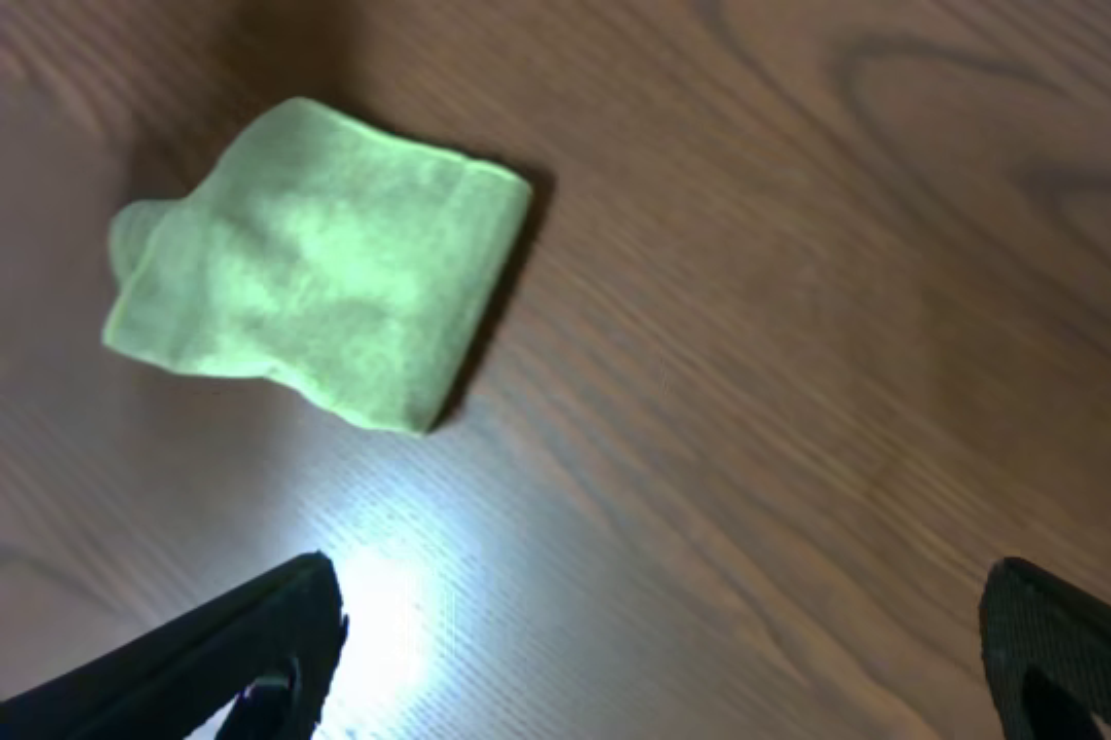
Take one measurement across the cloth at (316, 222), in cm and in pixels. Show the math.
True size ≈ 12.9 cm
Edge pixels: (262, 377), (353, 119)
Apparent size = √((353 - 262)² + (377 - 119)²) = 274 px
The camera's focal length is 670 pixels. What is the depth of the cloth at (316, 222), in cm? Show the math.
Distance = focal length · true size / apparent size = 670 · 12.9 / 274 = 31.5 cm
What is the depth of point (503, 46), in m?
0.330
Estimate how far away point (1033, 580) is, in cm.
8.4
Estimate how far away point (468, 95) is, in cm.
33.0
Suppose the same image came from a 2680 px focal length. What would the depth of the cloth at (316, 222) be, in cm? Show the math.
Distance = focal length · true size / apparent size = 2680 · 12.9 / 274 = 126.2 cm
